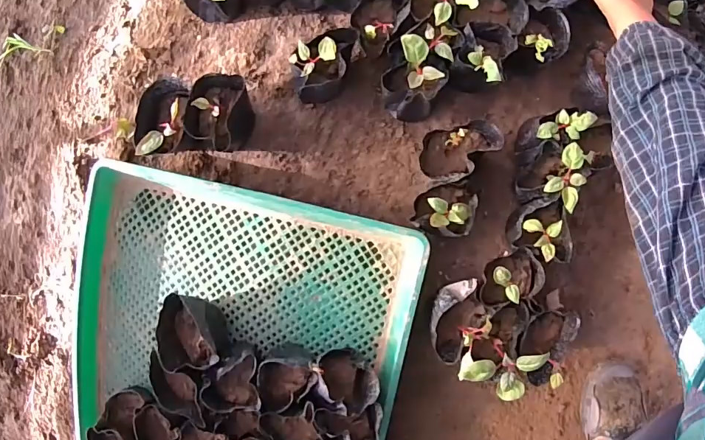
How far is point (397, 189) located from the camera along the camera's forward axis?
543 millimetres

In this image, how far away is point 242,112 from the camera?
505 millimetres

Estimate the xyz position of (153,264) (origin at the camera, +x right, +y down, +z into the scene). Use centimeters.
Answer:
(-26.3, 5.0, 55.2)

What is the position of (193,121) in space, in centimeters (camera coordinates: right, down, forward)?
(-18.2, -11.0, 48.2)

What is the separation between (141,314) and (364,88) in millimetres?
407

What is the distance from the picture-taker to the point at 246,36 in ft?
1.775

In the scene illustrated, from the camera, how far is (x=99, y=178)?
1.674 ft

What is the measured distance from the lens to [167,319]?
0.493m

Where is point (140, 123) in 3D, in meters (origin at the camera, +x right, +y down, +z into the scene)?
(-0.250, -0.114, 0.481)

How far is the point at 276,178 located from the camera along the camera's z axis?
55.2 cm

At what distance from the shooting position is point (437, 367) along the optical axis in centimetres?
55.5

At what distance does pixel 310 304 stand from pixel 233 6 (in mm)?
378

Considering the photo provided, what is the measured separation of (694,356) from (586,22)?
1.698 ft

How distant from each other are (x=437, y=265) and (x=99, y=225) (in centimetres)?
44.0

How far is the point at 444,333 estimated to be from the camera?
506 millimetres

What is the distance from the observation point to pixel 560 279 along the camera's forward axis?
0.536 m

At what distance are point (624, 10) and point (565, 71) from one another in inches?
6.97
